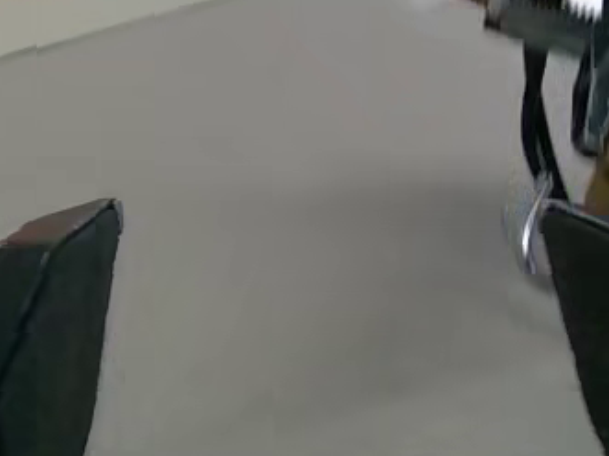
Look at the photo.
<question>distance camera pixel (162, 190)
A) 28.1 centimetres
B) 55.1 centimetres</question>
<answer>A) 28.1 centimetres</answer>
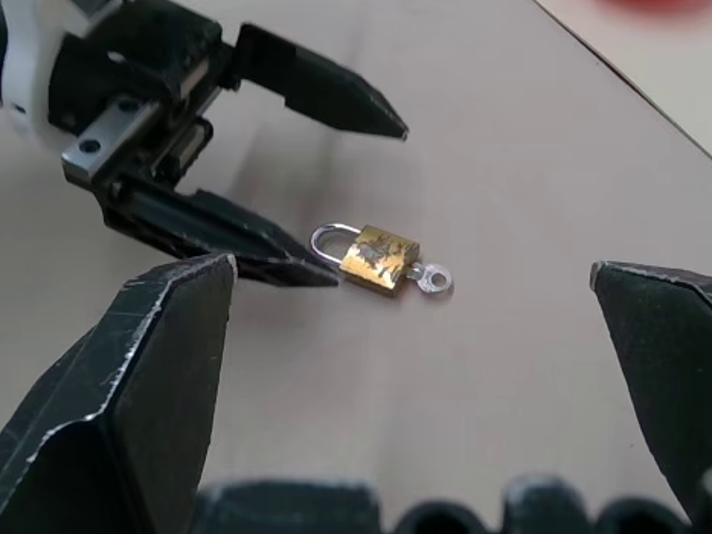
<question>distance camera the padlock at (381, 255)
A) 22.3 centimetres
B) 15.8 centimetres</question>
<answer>A) 22.3 centimetres</answer>
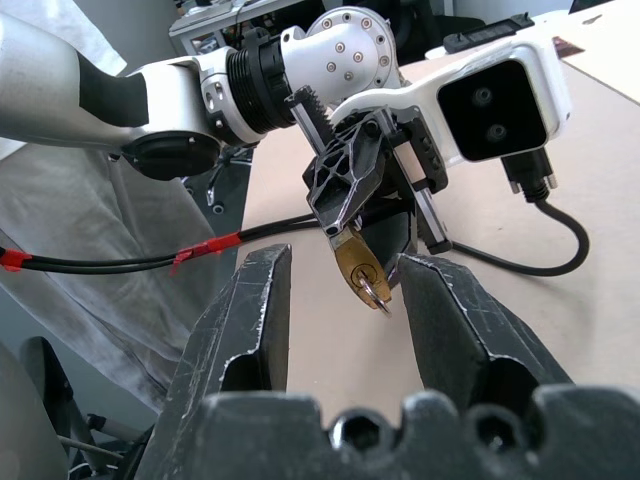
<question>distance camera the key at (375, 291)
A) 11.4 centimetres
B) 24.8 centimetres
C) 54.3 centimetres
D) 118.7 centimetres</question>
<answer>A) 11.4 centimetres</answer>
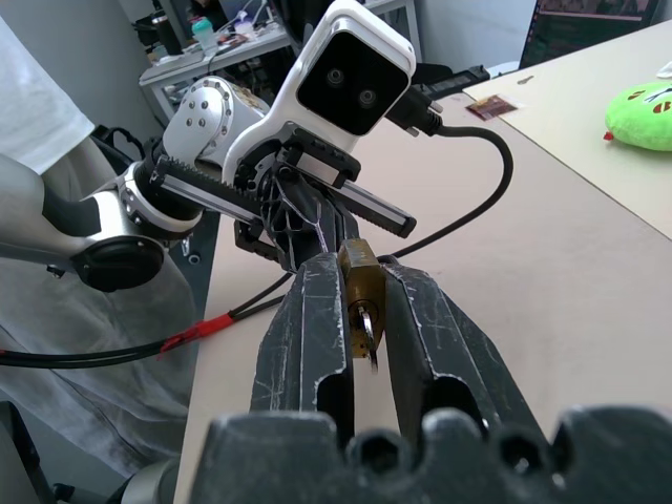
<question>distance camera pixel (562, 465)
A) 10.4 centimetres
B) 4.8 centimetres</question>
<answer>B) 4.8 centimetres</answer>
